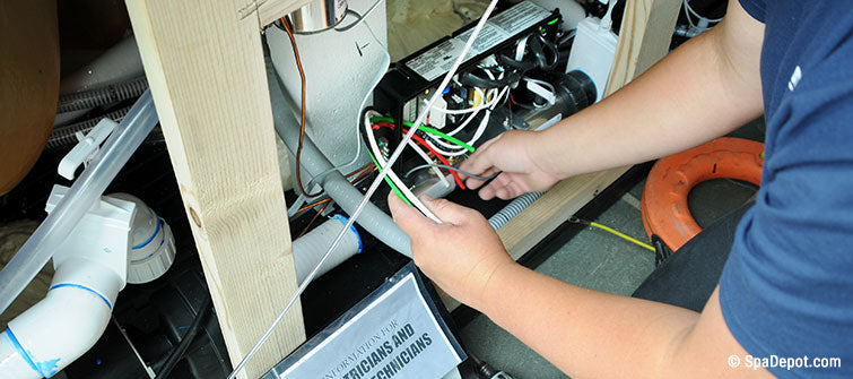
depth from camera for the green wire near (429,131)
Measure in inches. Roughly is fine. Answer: 47 in
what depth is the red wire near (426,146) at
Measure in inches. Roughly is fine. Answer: 48 in
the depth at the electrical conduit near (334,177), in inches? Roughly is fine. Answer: 43 in
